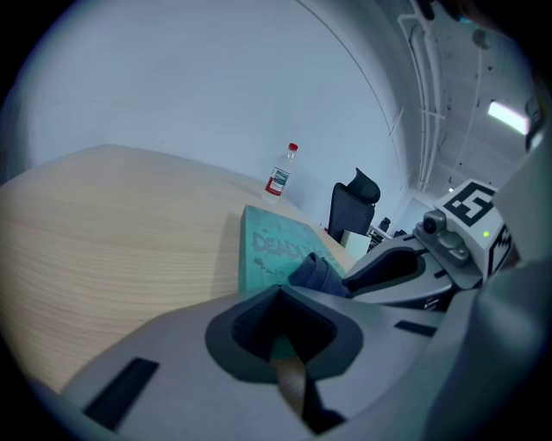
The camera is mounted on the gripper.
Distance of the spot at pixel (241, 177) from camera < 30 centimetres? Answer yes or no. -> no
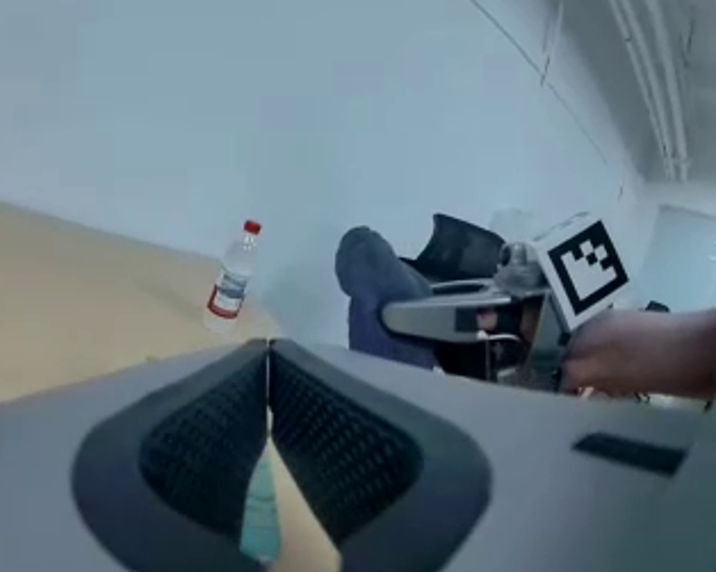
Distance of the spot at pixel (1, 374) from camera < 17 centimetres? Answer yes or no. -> no
